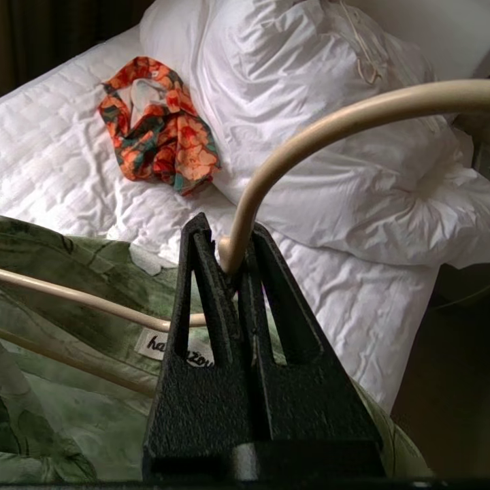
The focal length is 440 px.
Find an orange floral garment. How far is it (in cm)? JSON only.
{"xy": [163, 148], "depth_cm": 104.1}
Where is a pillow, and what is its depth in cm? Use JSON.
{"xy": [278, 60], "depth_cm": 97.8}
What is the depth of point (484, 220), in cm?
114.1
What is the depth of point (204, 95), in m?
1.12
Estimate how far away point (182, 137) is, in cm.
105.3
